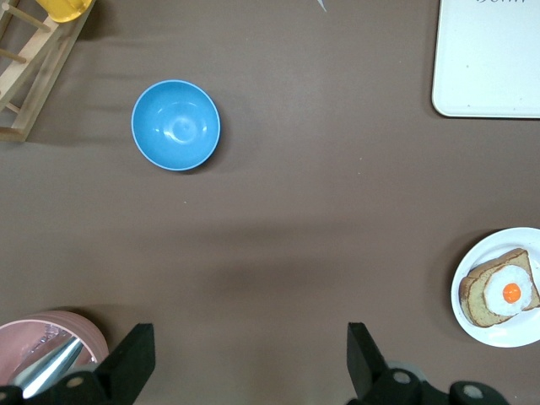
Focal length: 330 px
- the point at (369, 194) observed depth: 56 centimeters
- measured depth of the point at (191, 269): 58 centimeters
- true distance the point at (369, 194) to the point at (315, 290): 20 centimeters
